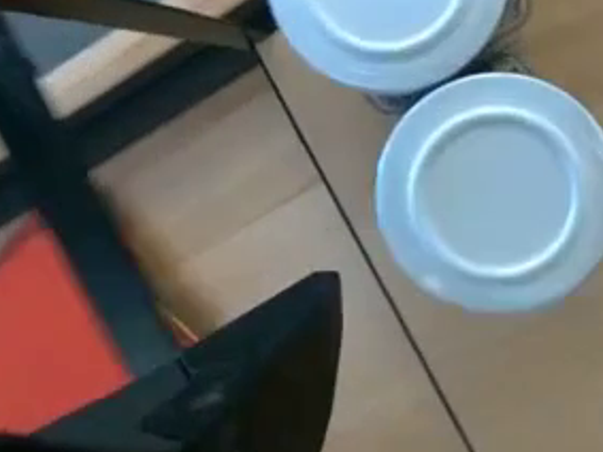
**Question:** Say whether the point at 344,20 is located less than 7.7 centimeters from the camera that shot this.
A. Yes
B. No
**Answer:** B

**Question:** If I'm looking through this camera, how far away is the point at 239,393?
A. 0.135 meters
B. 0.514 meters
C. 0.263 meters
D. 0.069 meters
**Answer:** D

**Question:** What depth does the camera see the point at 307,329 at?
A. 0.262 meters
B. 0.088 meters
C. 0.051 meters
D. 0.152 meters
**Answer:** B

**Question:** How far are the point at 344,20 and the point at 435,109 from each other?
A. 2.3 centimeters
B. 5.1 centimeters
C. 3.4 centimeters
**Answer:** A

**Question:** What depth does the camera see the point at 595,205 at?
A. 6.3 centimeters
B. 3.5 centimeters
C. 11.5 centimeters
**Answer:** C

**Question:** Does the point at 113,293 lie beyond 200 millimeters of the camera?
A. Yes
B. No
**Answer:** B

